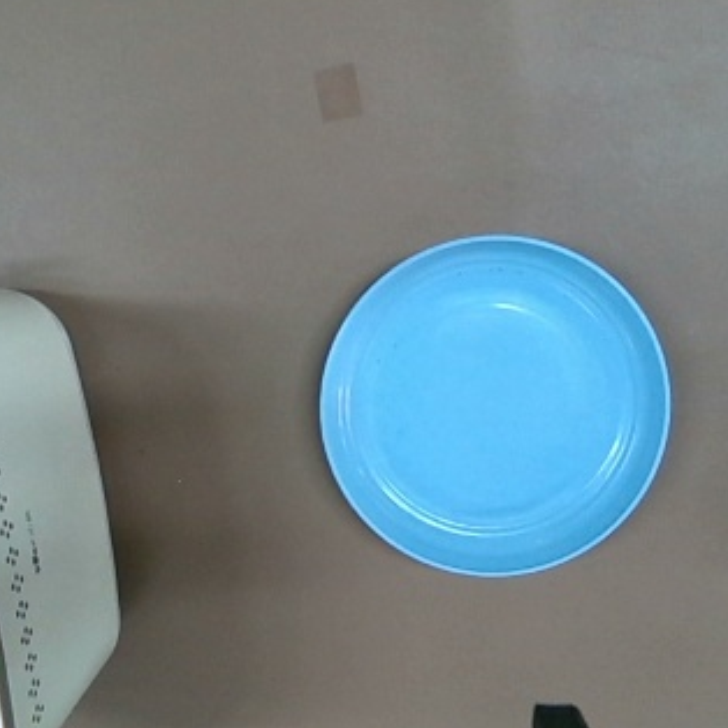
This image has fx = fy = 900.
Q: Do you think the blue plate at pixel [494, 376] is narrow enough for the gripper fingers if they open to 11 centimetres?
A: no
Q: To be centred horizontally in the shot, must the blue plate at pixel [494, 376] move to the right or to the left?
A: left
